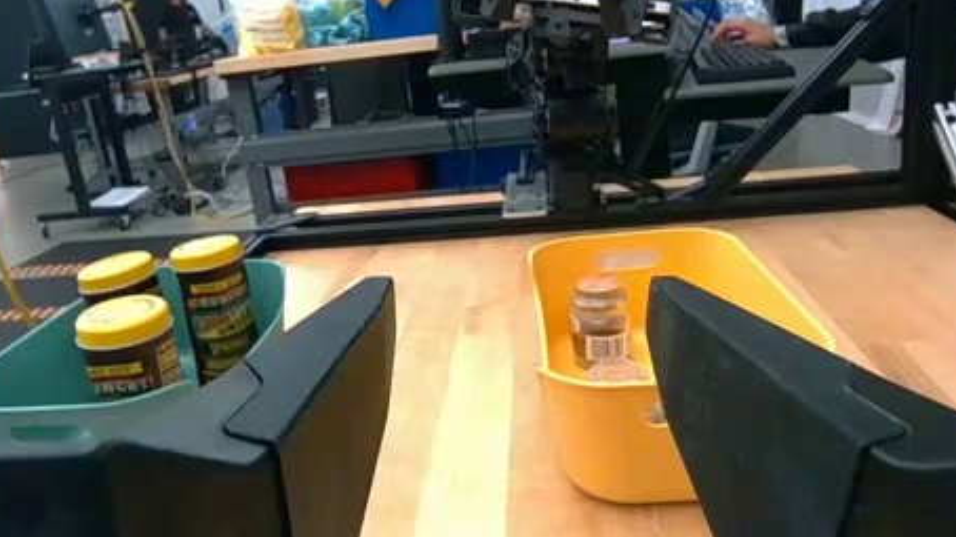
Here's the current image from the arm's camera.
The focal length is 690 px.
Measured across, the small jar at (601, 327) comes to 38 millimetres.
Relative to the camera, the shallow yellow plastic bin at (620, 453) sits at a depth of 326 millimetres.
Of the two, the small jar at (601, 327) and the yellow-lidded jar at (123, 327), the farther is the small jar.
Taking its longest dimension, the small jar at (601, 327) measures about 57 millimetres.
